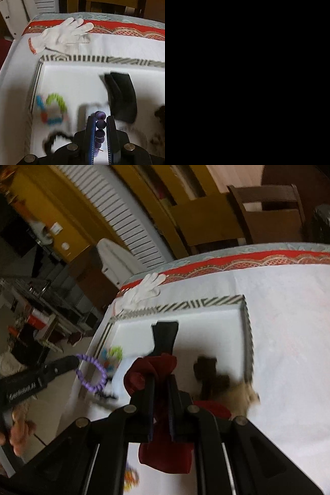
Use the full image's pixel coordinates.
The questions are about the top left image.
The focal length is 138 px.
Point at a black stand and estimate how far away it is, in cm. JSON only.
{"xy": [122, 98], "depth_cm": 25.8}
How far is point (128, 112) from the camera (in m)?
0.25
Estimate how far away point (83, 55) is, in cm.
28.8
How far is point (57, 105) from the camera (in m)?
0.26
